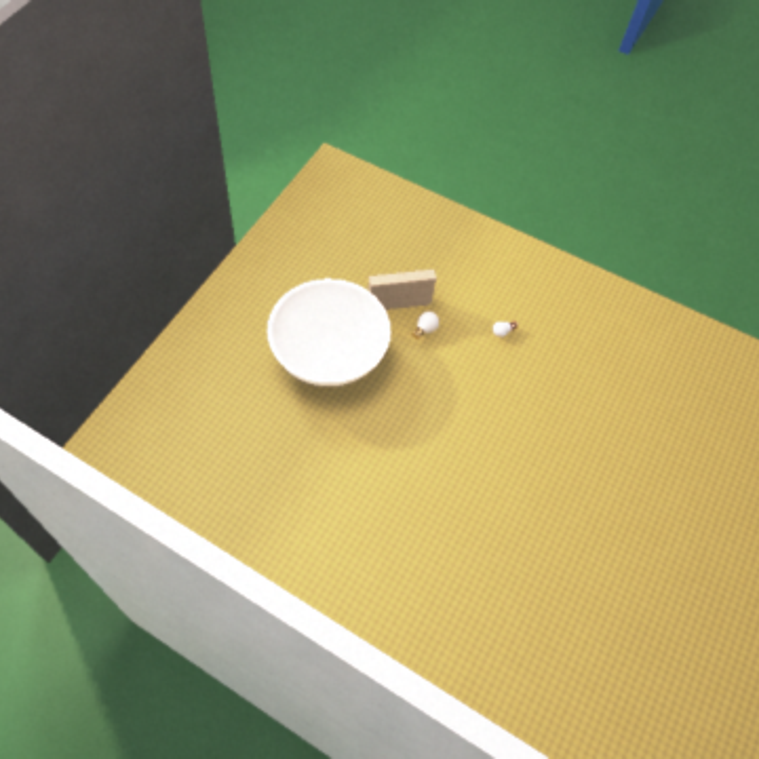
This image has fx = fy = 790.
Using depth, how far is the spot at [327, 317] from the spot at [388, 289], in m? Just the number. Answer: 0.096
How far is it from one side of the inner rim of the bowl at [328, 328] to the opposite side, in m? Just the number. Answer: 0.156
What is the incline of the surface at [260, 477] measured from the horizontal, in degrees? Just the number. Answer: 0
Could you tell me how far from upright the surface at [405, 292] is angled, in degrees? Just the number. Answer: 2
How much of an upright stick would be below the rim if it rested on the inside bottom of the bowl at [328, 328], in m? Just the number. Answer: 0.065
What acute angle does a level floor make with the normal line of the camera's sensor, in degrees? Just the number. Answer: 60
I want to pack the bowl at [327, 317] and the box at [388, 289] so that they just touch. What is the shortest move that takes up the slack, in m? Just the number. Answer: 0.013
